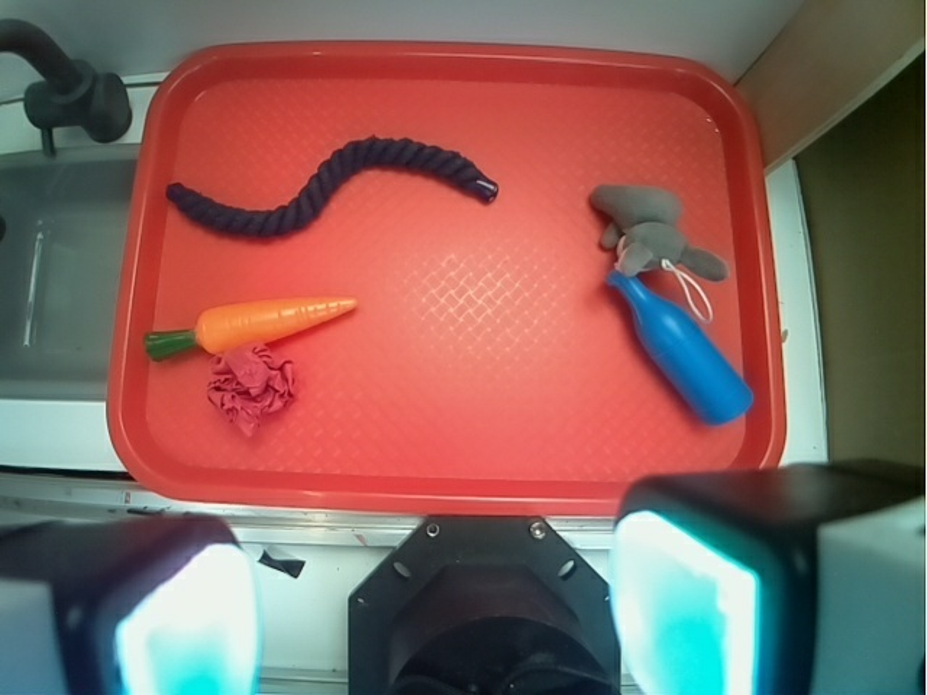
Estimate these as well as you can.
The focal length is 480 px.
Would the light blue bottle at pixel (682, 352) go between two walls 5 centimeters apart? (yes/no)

Yes

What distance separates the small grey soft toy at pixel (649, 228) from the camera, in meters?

0.279

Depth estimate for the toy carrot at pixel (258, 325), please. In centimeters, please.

27.2

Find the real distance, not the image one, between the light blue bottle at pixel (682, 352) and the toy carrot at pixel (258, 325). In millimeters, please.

248

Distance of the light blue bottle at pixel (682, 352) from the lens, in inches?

10.9

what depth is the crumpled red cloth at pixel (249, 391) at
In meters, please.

0.261

